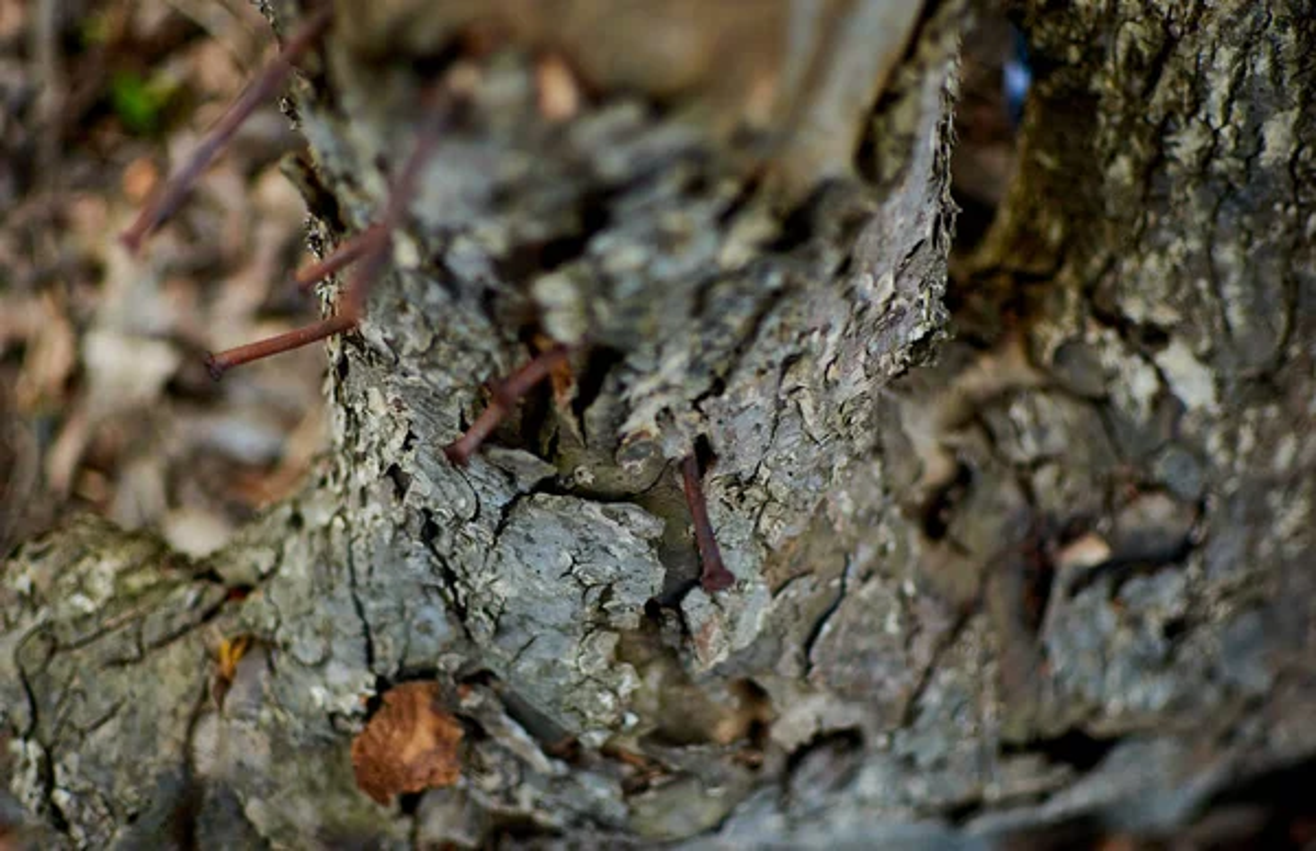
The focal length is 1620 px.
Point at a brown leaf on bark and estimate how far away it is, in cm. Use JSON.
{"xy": [406, 744], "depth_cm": 32.3}
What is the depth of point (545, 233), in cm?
22.0
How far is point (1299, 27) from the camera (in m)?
0.305
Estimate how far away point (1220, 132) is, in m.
0.316
